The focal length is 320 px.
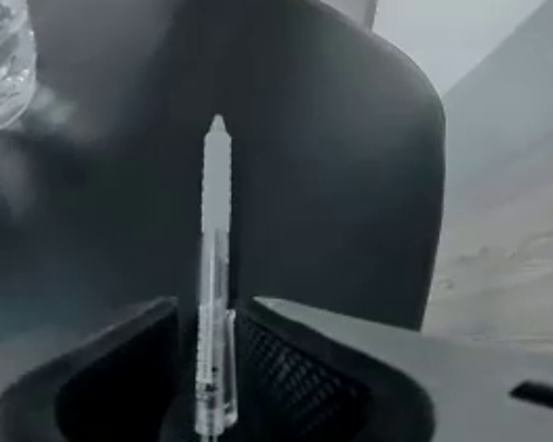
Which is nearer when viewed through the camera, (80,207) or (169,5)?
(80,207)

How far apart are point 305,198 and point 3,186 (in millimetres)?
127

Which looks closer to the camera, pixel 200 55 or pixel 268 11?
pixel 200 55

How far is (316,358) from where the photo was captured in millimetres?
76

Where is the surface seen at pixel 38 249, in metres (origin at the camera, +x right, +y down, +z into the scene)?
(-0.080, 0.013, 0.092)

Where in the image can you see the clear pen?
[215, 247]

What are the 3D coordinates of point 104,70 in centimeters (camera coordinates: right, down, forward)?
(-7.9, -6.9, 12.2)

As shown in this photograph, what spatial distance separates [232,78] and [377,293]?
0.126 metres

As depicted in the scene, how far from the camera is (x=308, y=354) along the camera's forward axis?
3.07 inches

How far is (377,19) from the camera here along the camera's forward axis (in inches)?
36.63

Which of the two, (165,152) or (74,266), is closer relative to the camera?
(74,266)

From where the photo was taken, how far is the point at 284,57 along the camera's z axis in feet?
0.566

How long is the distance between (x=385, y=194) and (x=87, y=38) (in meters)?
0.175

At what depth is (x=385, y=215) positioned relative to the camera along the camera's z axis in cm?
16.4

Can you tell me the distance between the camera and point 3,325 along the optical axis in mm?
80

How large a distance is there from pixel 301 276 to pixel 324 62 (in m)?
0.134

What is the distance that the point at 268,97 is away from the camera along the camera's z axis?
0.516 feet

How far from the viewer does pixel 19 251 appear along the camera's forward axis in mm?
89
